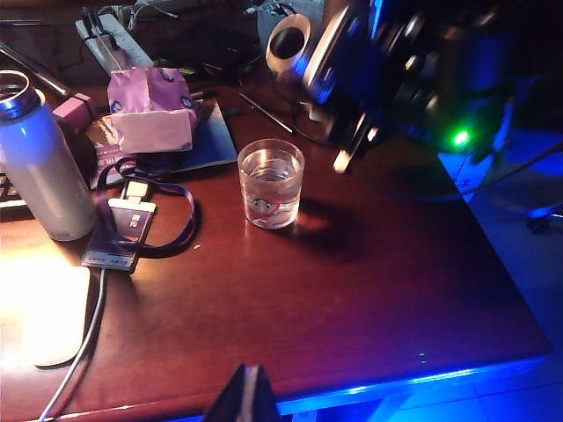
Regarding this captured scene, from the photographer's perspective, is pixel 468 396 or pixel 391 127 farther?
pixel 468 396

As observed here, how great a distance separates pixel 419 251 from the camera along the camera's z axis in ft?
1.664

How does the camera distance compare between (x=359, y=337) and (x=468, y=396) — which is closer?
(x=359, y=337)

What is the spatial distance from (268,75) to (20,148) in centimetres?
47.1

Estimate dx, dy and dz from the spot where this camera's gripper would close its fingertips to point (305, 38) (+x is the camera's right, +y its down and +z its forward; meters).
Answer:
(0.024, -0.195, 0.267)

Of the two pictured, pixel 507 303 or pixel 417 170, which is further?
pixel 417 170

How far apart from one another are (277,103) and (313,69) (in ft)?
1.178

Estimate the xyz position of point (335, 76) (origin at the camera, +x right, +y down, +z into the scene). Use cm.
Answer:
(4.0, -11.8, 34.7)

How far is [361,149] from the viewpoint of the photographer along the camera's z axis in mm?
411

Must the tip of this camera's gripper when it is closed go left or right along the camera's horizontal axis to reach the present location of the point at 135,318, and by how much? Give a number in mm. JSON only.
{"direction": "left", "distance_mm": 155}

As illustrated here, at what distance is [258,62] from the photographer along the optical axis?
2.532ft

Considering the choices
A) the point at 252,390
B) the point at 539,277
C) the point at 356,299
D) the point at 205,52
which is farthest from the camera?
the point at 539,277

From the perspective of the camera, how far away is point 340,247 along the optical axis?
0.504m

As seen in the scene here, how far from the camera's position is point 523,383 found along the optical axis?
4.248ft

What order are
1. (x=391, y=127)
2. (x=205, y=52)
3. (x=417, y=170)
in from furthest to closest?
(x=205, y=52), (x=417, y=170), (x=391, y=127)

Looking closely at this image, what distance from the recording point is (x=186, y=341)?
0.417m

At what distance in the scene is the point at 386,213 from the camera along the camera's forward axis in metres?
0.545

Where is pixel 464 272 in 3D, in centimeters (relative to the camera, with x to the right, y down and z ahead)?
(21.5, 7.3, 49.0)

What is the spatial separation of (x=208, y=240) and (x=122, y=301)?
0.119 meters

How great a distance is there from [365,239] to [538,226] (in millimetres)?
1518

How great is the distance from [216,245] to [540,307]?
1.392m

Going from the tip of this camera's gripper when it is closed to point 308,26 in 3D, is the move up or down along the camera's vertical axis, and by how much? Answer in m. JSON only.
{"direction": "up", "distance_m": 0.204}

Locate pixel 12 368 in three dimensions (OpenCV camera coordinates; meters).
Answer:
(-0.270, 0.154, 0.390)

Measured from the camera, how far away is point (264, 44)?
30.54 inches

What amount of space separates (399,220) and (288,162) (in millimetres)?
174

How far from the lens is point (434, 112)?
1.154 ft

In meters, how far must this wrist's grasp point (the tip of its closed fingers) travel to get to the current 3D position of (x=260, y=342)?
0.340
